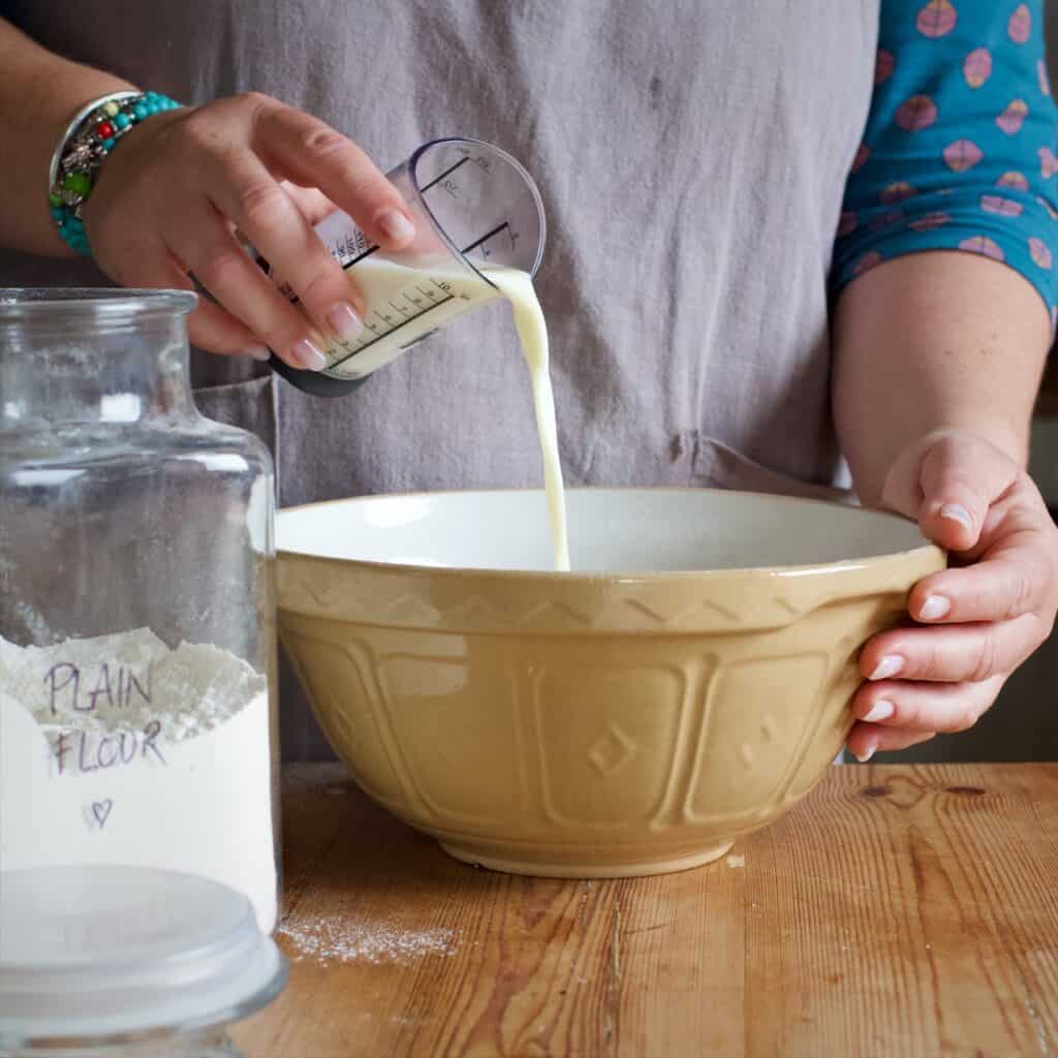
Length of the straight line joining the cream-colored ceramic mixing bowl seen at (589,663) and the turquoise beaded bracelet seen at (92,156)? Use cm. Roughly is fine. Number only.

35

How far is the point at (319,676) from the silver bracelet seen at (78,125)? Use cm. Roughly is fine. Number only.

29

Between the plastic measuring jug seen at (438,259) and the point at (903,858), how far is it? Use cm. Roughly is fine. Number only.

33

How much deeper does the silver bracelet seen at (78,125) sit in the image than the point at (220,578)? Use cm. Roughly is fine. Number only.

19

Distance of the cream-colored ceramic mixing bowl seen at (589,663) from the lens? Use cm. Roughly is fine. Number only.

91

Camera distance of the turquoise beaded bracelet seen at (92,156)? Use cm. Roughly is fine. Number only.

107

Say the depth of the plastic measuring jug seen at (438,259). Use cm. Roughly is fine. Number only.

94

